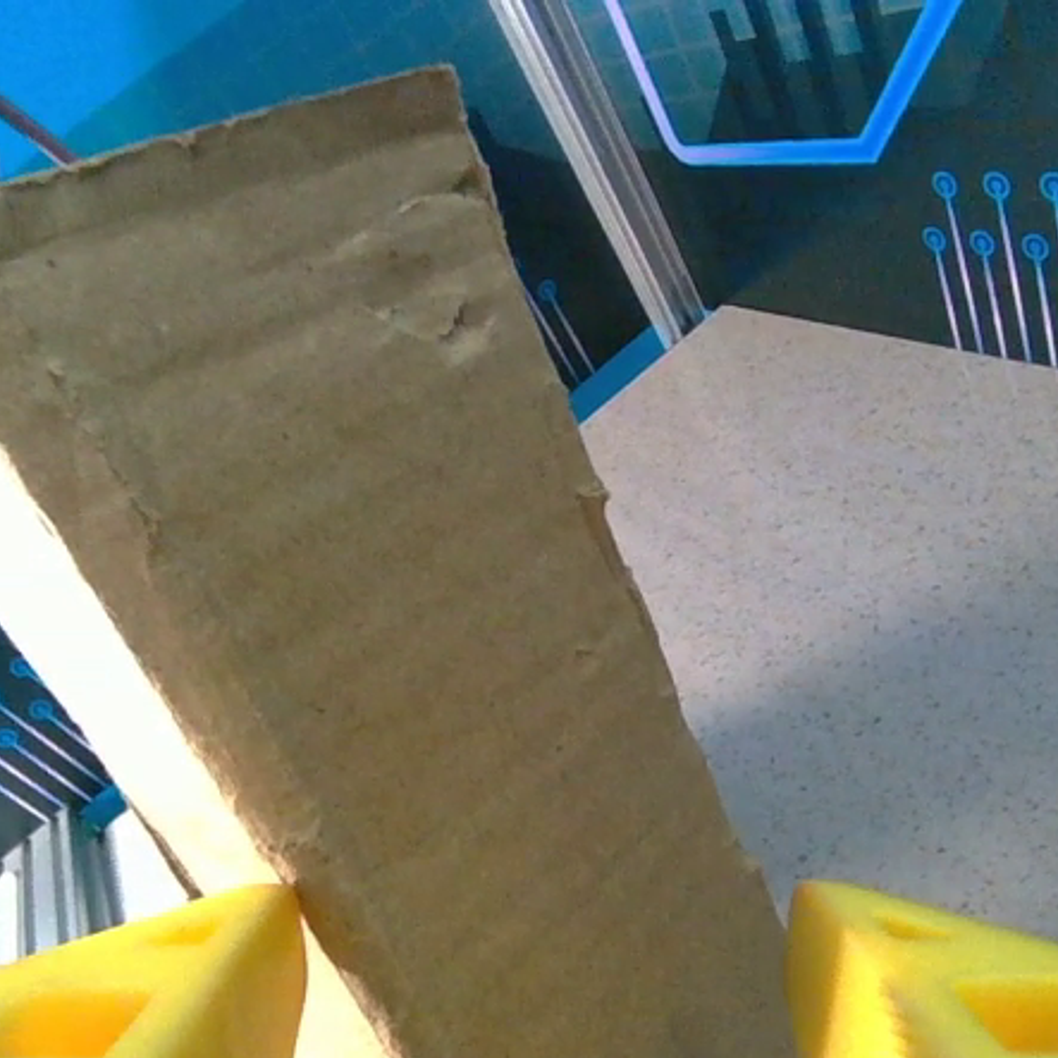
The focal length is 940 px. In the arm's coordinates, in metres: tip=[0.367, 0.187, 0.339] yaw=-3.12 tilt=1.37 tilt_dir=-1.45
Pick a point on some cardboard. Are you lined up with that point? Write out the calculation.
Cardboard: at (216, 395)
Spot straight below the gripper: (627, 1019)
Offset right in the image ≈ -0.007 m
Offset up in the image ≈ 0.028 m
Image right, in the arm's axes = (cos(yaw), sin(yaw)) = (cos(-3.12), sin(-3.12)) = (-1.000, -0.022)
Image up, in the arm's axes = (-sin(yaw), cos(yaw)) = (0.022, -1.000)
Move = offset right · image right + offset up · image up = -0.007 · (-1.000, -0.022) + 0.028 · (0.022, -1.000) = (0.008, -0.028) m
Target = tip + move = (0.367, 0.187) + (0.008, -0.028) = (0.375, 0.159) m
Distance to move = √(0.008² + (-0.028)²) = 0.029 m
Lined up (within 0.02 m)? 0.029 ≥ 0.02, so no
